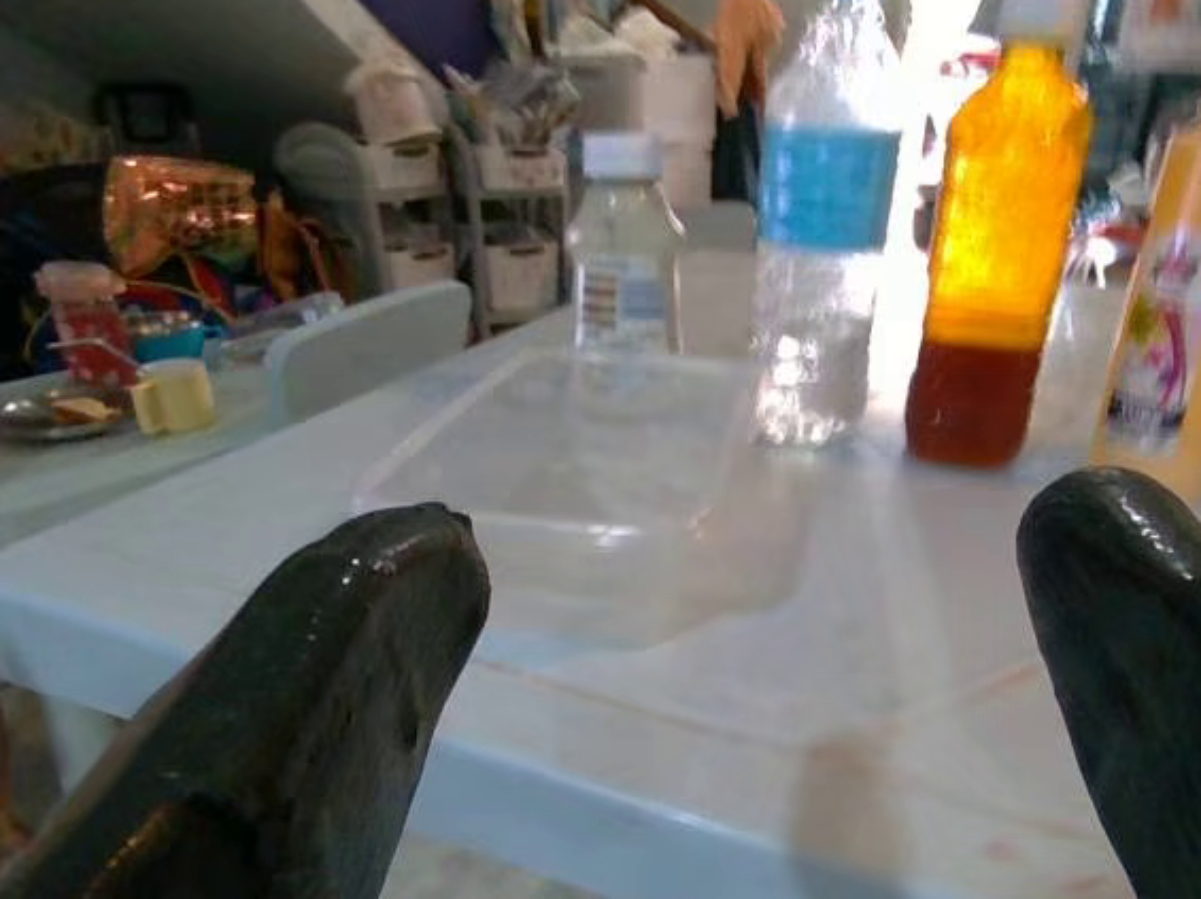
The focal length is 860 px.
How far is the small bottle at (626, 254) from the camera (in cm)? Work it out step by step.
Actual size ≈ 10.1 cm
Edges: (626, 132), (626, 351)
Size in pixels = 351 − 132 = 219 px
Depth = focal length × actual size ÷ size in pixels = 860 × 10.1 ÷ 219 = 39.7 cm
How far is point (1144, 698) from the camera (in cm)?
7.6
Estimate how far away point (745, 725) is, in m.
0.243
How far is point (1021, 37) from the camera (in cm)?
33.8
